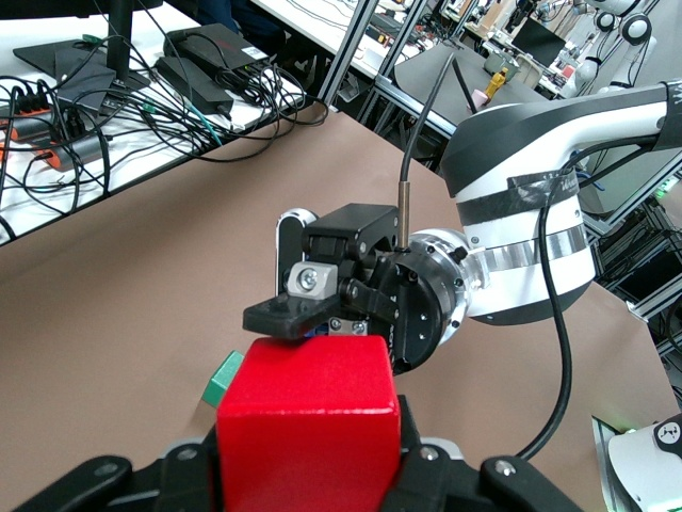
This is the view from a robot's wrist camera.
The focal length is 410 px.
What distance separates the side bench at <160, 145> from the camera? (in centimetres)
81.9 cm
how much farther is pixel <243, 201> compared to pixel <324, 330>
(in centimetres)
59.1 cm
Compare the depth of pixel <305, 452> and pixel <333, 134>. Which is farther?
pixel <333, 134>
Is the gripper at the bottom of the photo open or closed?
Closed around a block
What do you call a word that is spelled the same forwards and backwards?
It is called a palindrome.
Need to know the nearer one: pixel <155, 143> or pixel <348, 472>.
pixel <348, 472>
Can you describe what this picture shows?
A robot gripper holds a red block above a brown tabletop, with a white and grey robot arm facing it and a cluttered lab with cables behind.
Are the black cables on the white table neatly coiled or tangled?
The cables are lying in a loose tangle.
